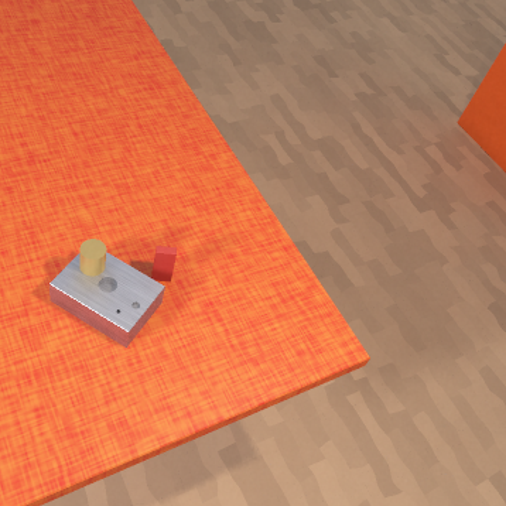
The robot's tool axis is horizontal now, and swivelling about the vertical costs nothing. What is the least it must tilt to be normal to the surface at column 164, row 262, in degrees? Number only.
0
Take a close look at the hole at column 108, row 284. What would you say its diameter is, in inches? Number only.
1
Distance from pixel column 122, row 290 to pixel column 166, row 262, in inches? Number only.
3
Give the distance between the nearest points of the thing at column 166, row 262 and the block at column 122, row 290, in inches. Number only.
1
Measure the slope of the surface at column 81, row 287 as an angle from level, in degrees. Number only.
0
